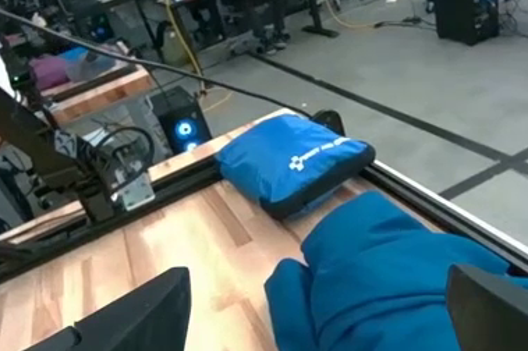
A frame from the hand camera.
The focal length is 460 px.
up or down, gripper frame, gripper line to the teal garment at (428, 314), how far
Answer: down 13.0 cm
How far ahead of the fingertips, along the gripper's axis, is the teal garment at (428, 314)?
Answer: 19.3 cm
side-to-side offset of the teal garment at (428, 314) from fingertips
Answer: right 9.4 cm
